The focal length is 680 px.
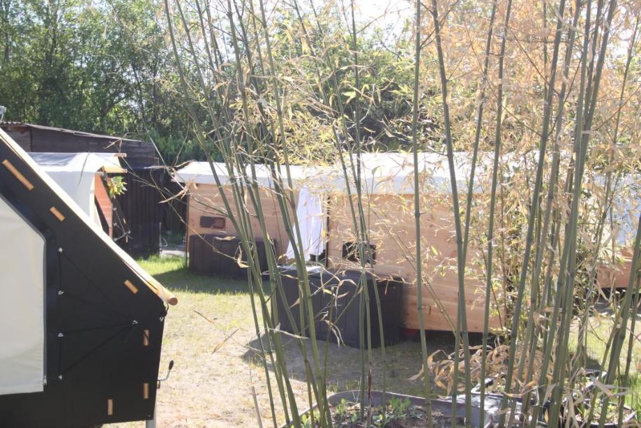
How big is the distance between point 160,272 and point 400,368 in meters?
6.83

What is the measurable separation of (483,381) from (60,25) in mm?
28788

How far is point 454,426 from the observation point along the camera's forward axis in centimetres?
211

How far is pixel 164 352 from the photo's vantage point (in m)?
7.31

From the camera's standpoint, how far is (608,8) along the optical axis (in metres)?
1.94

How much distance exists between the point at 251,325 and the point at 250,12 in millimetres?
6735

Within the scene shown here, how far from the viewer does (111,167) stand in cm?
1128

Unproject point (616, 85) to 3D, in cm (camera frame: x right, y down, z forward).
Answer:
(108, -47, 250)

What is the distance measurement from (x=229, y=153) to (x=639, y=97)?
4.81 feet

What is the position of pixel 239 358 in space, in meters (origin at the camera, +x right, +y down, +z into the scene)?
(-0.87, 1.56, 7.21)

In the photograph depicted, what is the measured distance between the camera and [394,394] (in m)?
3.12

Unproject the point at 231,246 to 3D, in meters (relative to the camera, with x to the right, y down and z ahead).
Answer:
(-1.57, 0.57, 11.88)

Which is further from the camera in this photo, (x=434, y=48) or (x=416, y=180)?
(x=434, y=48)

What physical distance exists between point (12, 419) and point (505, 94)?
10.8ft

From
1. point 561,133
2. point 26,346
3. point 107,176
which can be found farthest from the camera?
point 107,176

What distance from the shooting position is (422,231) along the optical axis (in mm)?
6135

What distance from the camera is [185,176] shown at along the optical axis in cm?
1256

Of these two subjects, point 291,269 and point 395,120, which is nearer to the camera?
point 395,120

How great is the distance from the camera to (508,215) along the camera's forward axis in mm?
3867

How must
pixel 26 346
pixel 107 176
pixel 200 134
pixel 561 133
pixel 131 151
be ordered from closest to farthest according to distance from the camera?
pixel 561 133 → pixel 200 134 → pixel 26 346 → pixel 107 176 → pixel 131 151

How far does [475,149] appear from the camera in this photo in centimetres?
192

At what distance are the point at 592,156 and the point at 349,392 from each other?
1467mm
